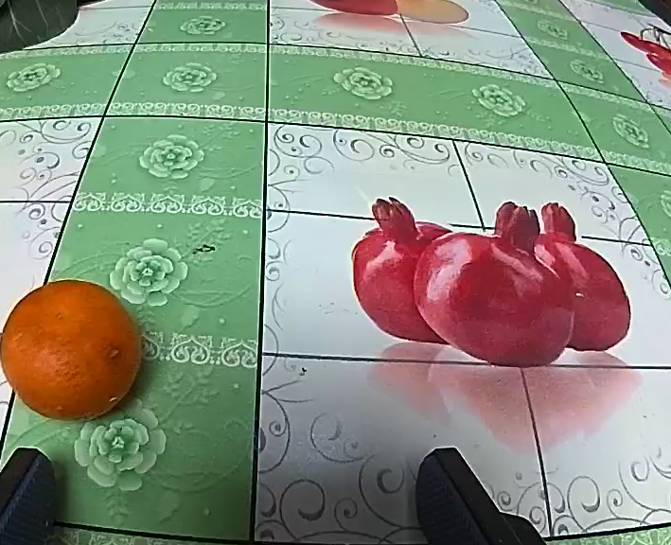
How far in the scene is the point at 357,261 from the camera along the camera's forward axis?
16.4 cm

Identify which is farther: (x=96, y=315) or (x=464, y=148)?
(x=464, y=148)

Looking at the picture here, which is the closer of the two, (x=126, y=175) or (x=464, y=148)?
(x=126, y=175)

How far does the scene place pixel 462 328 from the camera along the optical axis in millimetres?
153

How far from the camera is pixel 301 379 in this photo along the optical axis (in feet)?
0.449

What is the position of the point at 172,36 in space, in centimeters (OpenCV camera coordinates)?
(-7.0, -10.8, 24.2)

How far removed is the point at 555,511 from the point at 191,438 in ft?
0.284

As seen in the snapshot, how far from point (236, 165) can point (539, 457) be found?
125 mm

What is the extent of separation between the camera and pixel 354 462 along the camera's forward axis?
0.409 feet

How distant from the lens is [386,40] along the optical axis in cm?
25.9

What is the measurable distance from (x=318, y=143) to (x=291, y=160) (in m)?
0.014

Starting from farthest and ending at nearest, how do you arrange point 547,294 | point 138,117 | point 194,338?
point 138,117, point 547,294, point 194,338

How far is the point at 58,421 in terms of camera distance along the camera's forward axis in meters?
0.119

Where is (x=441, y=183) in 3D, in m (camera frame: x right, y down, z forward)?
(0.036, -0.030, 0.193)

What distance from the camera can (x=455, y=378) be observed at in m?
0.143

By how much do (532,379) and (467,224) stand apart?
0.056 meters

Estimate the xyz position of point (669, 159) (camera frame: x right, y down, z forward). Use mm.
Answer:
(155, -53, 233)

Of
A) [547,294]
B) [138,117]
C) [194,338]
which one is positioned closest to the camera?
[194,338]

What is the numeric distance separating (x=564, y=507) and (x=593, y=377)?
0.040 meters

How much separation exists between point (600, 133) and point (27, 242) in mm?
228

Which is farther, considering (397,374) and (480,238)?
(480,238)

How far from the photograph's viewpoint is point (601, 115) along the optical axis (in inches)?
9.67

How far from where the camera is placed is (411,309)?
15.5 centimetres
